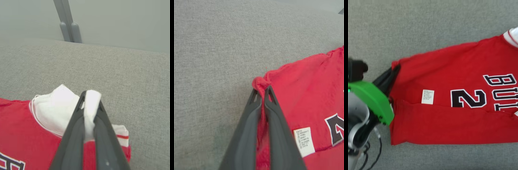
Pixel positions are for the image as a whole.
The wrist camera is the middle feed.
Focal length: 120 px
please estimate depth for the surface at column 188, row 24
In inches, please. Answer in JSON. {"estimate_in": 6.4}
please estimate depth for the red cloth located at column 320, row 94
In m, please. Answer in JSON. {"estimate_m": 0.194}
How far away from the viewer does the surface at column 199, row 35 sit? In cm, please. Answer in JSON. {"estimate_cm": 16.2}
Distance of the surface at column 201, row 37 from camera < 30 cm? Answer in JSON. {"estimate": true}
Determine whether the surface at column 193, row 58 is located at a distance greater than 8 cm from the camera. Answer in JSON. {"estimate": true}
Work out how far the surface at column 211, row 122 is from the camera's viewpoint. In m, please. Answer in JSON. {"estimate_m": 0.130}
